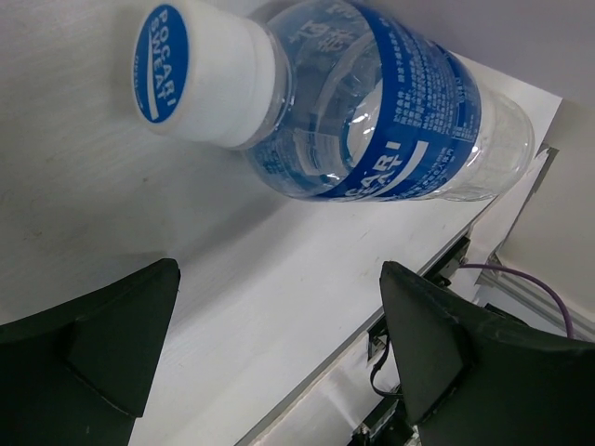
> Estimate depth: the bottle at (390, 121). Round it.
Maybe 9 centimetres.
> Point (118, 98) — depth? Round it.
Depth: 11 centimetres.
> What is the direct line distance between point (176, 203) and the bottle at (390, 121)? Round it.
About 9 centimetres, straight-line.
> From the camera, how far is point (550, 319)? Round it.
I'd estimate 66 centimetres.
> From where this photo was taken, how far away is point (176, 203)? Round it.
Roughly 14 centimetres from the viewpoint.
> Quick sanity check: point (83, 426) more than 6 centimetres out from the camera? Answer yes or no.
Yes
